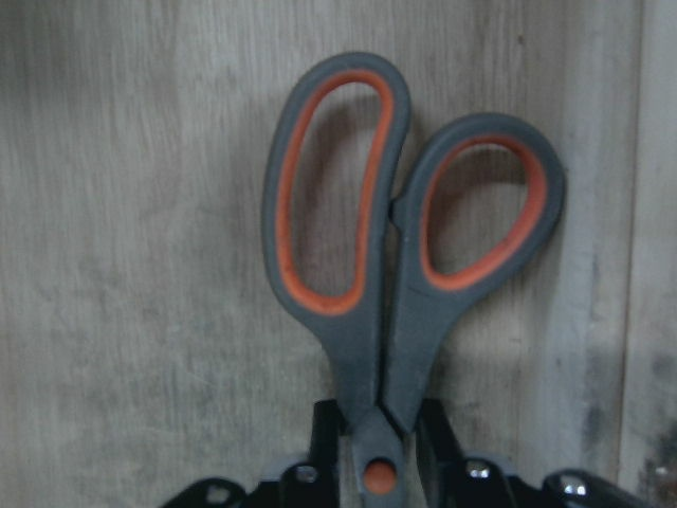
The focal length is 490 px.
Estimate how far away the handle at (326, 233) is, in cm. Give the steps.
Physical size ≈ 3.3 cm
Edges: (262, 226), (382, 240)
Apparent size = √((382 − 262)² + (240 − 226)²) = 121 px
Depth = focal length × physical size / apparent size = 490 × 3.3 / 121 = 13.4 cm
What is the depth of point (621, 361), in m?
0.119
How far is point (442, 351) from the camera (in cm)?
15.4
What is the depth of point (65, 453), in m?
0.151
